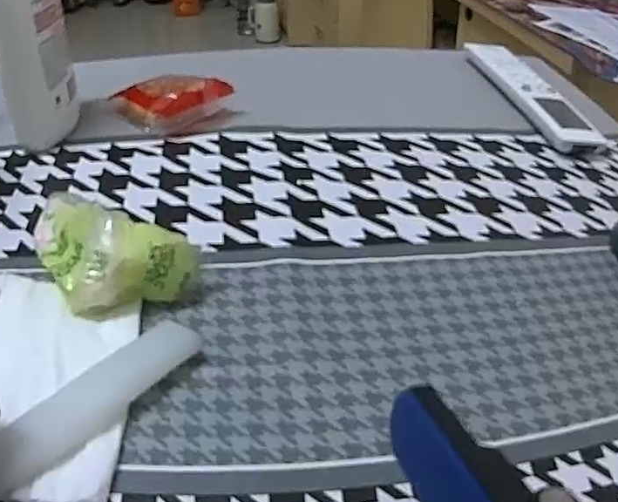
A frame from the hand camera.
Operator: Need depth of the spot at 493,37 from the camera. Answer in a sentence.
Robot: The spot at 493,37 appears at a camera distance of 76.5 centimetres.
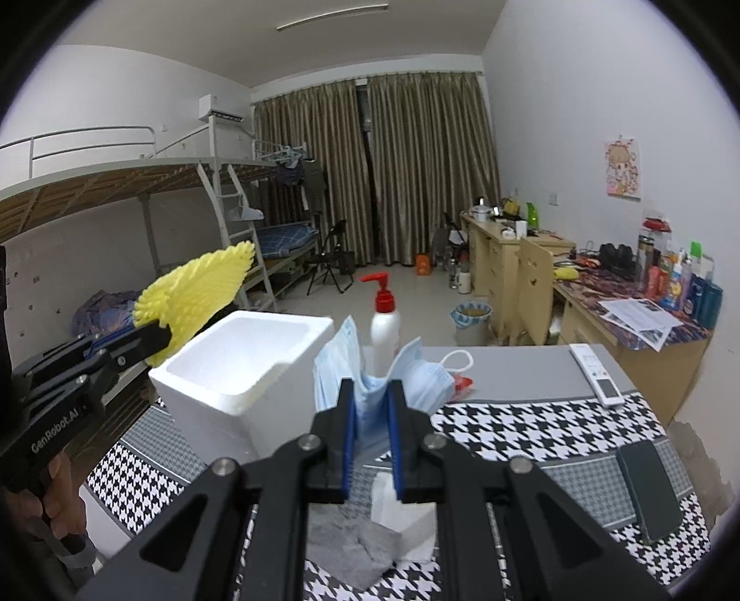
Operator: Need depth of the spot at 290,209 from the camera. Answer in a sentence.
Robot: The spot at 290,209 appears at a camera distance of 380.3 centimetres.
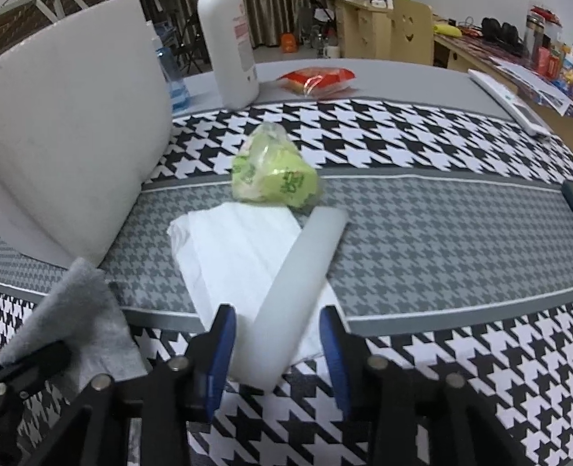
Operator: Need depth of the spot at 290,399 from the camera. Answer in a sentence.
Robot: The spot at 290,399 appears at a camera distance of 10.7 centimetres.
